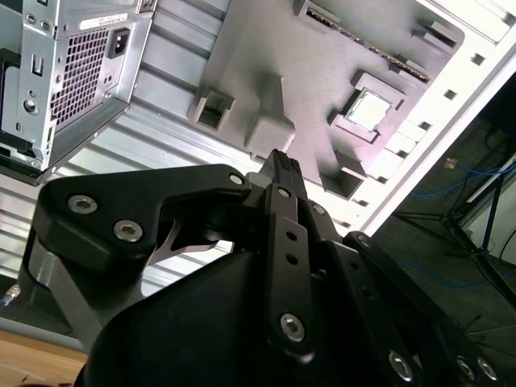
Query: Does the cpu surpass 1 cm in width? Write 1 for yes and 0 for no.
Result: 1
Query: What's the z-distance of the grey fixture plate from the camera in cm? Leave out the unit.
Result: 32.0
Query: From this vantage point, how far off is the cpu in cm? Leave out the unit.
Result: 33.5
